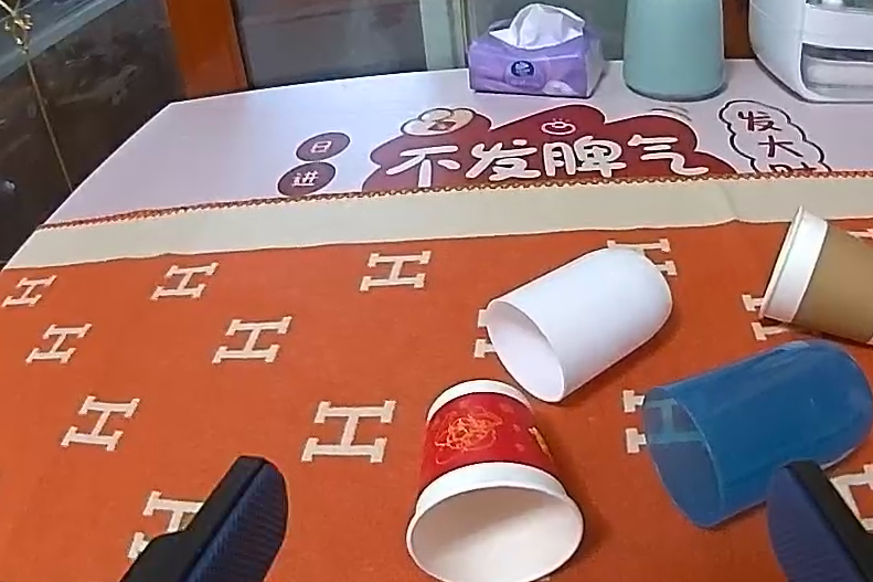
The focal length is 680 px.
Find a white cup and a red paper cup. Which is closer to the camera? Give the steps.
White cup: pixel (562, 327), depth ≈ 35.2 cm
Red paper cup: pixel (494, 521), depth ≈ 27.9 cm
Compare the depths: 27.9 < 35.2
Closer to the camera: red paper cup
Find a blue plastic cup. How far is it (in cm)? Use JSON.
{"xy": [727, 426], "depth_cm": 28.1}
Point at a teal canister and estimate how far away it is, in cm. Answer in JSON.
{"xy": [672, 43], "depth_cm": 68.2}
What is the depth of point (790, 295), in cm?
38.1
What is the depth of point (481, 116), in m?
0.705
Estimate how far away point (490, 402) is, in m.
0.307
